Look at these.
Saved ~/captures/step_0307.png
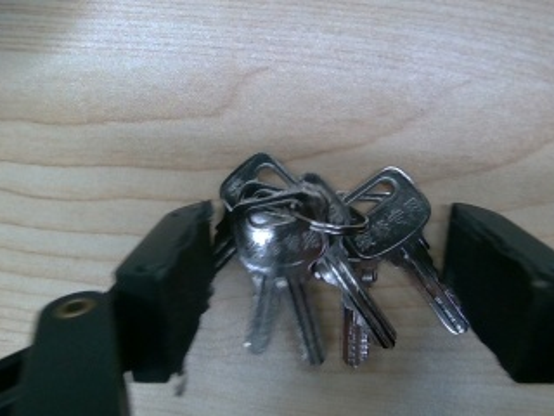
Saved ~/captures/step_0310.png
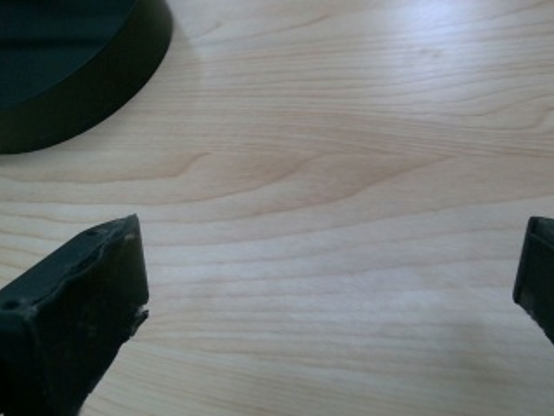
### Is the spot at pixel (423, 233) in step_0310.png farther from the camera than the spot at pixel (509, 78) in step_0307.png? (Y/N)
Y

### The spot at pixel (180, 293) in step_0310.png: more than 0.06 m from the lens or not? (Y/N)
Y

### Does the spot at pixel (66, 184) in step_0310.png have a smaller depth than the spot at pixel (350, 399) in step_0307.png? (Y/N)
N

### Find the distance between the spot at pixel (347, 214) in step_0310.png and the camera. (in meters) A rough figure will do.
0.15 m

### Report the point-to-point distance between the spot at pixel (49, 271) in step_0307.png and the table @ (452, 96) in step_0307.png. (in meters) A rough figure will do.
0.12 m

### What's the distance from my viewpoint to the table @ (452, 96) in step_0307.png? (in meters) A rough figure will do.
0.10 m

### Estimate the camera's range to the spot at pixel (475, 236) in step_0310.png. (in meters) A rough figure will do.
0.13 m

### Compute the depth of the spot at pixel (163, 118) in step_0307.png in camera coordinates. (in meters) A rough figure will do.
0.10 m

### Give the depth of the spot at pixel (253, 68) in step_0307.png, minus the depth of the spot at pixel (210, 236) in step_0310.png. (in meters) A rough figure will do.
-0.06 m

